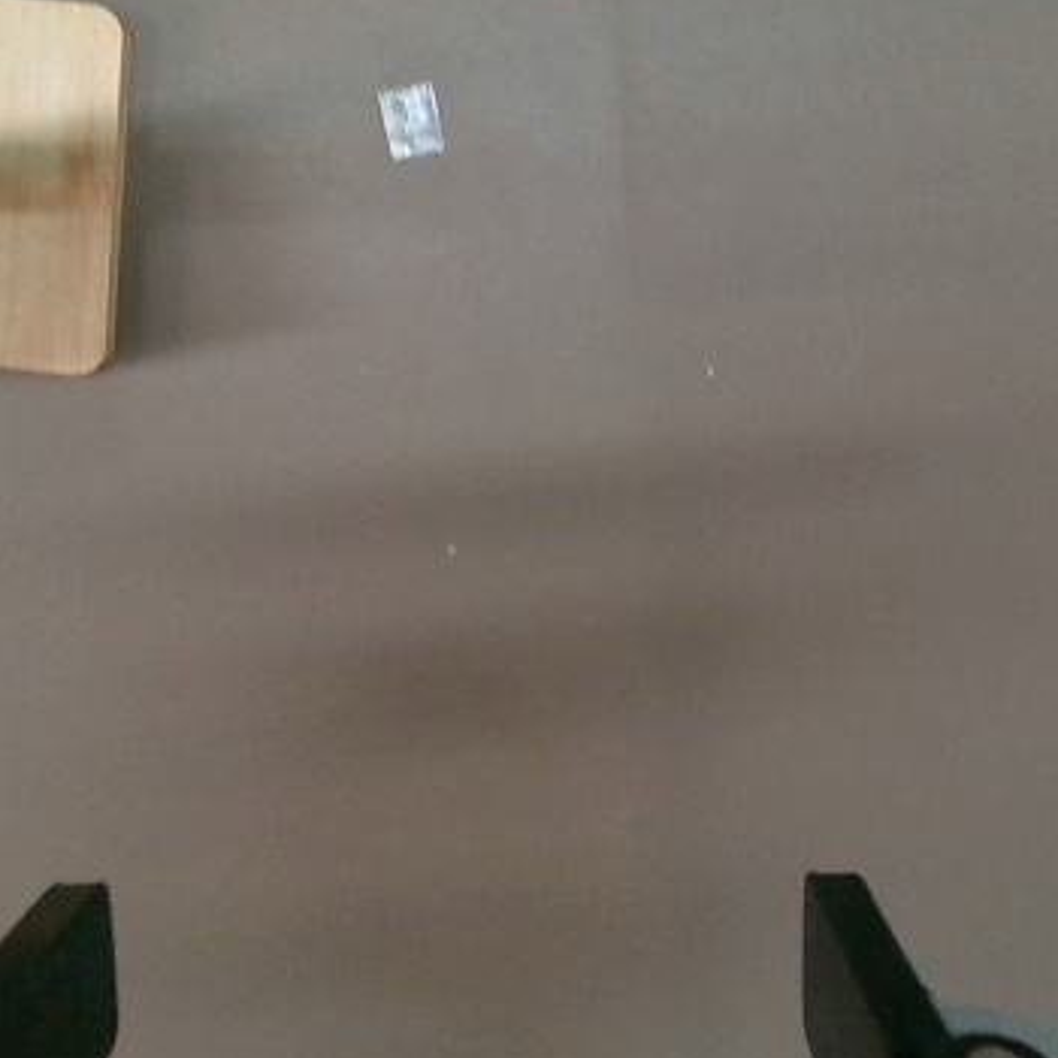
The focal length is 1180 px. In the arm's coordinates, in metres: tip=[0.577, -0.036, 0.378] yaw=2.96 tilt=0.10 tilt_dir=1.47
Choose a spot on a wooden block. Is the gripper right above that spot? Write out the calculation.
Wooden block: at (22, 173)
Going straight down, the gripper lands at: (509, 442)
Offset right in the image ≈ -0.211 m
Offset up in the image ≈ 0.125 m
Image right, in the arm's axes = (cos(yaw), sin(yaw)) = (cos(2.96), sin(2.96)) = (-0.984, 0.181)
Image up, in the arm's axes = (-sin(yaw), cos(yaw)) = (-0.181, -0.984)
Move = offset right * image right + offset up * image up = -0.211 * (-0.984, 0.181) + 0.125 * (-0.181, -0.984) = (0.185, -0.161) m
Target = tip + move = (0.577, -0.036) + (0.185, -0.161) = (0.762, -0.197) m
Length of the move = sqrt(0.185^2 + (-0.161)^2) = 0.245 m
Lined up (within 0.02 m)? 0.245 >= 0.02, so no
